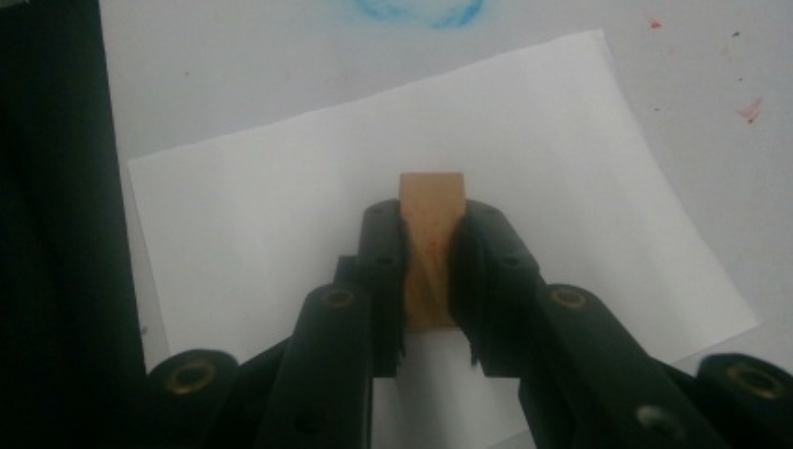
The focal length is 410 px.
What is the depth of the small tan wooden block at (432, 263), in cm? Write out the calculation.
Actual span ~ 3.5 cm
Endpoints: (432, 174), (432, 328)
Apparent span = 328 - 174 = 154 px
Depth = focal length * actual span / apparent span = 410 * 3.5 / 154 = 9.3 cm
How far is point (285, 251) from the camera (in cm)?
11.2
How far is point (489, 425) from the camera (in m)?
0.101
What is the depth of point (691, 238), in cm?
11.8
